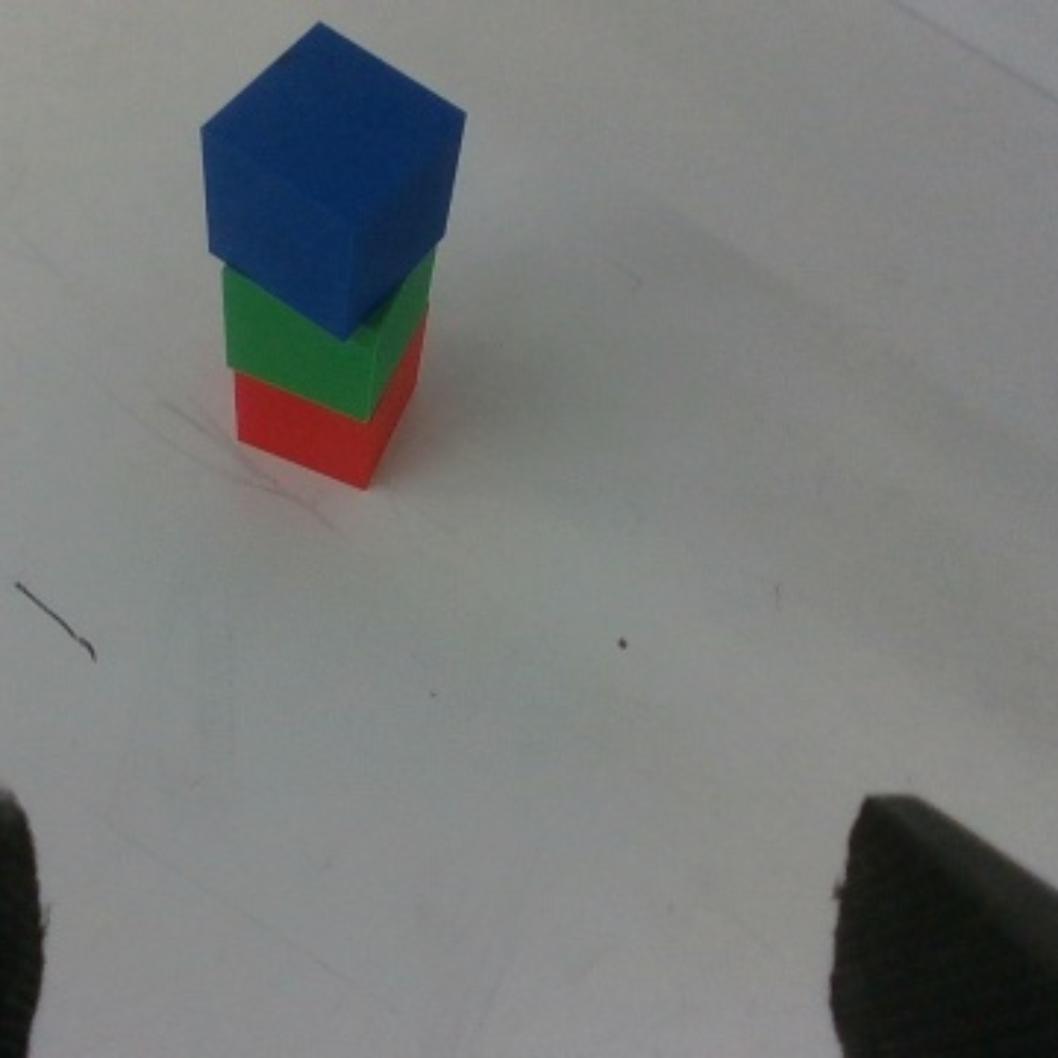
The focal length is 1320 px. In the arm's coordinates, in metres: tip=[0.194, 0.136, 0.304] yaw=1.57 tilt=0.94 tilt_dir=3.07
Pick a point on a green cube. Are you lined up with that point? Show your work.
Green cube: pixel (336, 371)
Spot straight below the gripper: below the image
Offset right in the image ≈ 0.001 m
Offset up in the image ≈ 0.229 m
Image right, in the arm's axes = (cos(yaw), sin(yaw)) = (cos(1.57), sin(1.57)) = (0.001, 1.000)
Image up, in the arm's axes = (-sin(yaw), cos(yaw)) = (-1.000, 0.001)
Move = offset right × image right + offset up × image up = 0.001 × (0.001, 1.000) + 0.229 × (-1.000, 0.001) = (-0.229, 0.001) m
Goal = tip + move = (0.194, 0.136) + (-0.229, 0.001) = (-0.035, 0.137) m
Distance to move = √((-0.229)² + 0.001²) = 0.229 m
Lined up (within 0.02 m)? 0.229 ≥ 0.02, so no
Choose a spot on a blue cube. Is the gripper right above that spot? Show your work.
Blue cube: pixel (330, 145)
Spot straight below the gripper: below the image
Offset right in the image ≈ -0.006 m
Offset up in the image ≈ 0.241 m
Image right, in the arm's axes = (cos(yaw), sin(yaw)) = (cos(1.57), sin(1.57)) = (0.001, 1.000)
Image up, in the arm's axes = (-sin(yaw), cos(yaw)) = (-1.000, 0.001)
Move = offset right × image right + offset up × image up = -0.006 × (0.001, 1.000) + 0.241 × (-1.000, 0.001) = (-0.241, -0.006) m
Goal = tip + move = (0.194, 0.136) + (-0.241, -0.006) = (-0.047, 0.130) m
Distance to move = √((-0.241)² + (-0.006)²) = 0.241 m
Lined up (within 0.02 m)? 0.241 ≥ 0.02, so no
